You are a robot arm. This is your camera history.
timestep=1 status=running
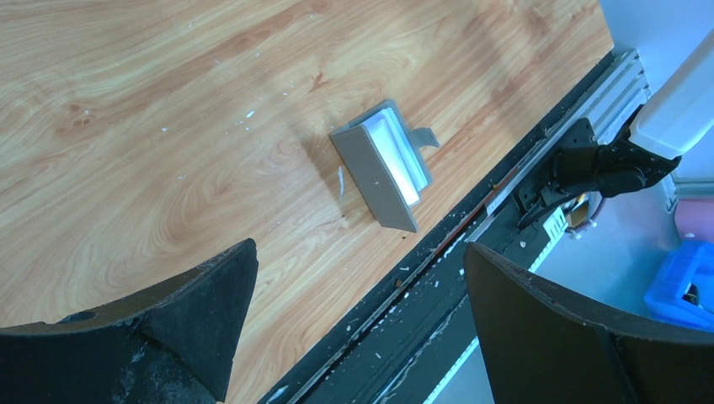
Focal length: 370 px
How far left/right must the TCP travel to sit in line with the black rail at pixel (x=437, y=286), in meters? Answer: right 0.089m
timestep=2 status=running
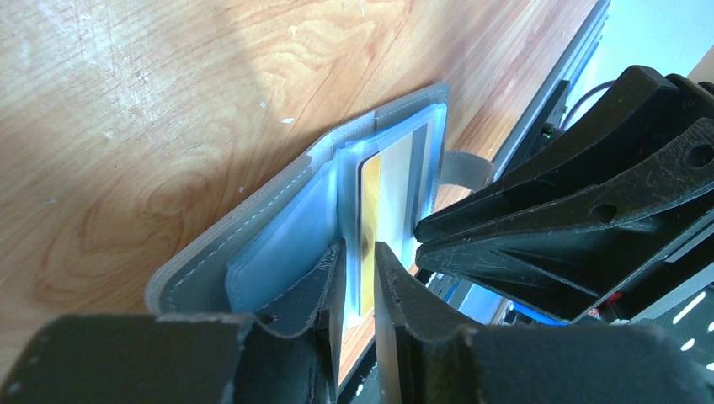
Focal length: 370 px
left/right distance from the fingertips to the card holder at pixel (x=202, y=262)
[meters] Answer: left 0.042m
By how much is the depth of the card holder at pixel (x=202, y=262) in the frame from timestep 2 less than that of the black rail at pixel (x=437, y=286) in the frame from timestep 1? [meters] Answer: 0.332m
